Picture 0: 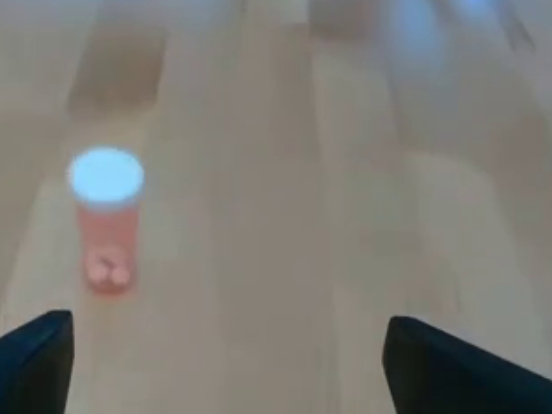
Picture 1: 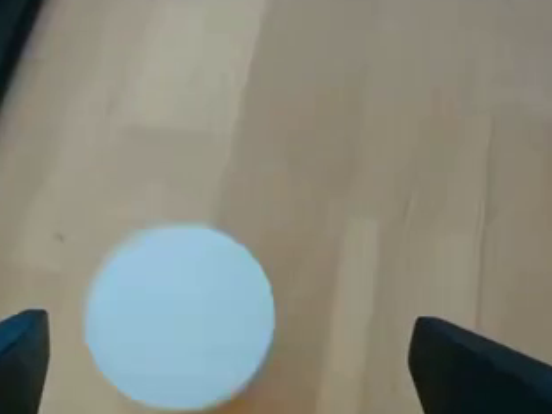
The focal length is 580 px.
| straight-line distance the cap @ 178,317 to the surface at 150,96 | 5.1in. |
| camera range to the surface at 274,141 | 8.9in. |
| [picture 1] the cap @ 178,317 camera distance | 5.1in. |
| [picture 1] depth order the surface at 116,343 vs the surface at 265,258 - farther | The surface at 265,258. |
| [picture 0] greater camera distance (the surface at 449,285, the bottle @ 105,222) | The surface at 449,285. |
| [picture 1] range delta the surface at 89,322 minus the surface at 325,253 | -3.1in. |
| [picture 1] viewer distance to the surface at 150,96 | 9.2in. |
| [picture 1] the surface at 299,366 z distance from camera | 7.5in. |
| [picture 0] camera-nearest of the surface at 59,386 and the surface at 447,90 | The surface at 59,386. |
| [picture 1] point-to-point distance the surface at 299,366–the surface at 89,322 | 3.3in. |
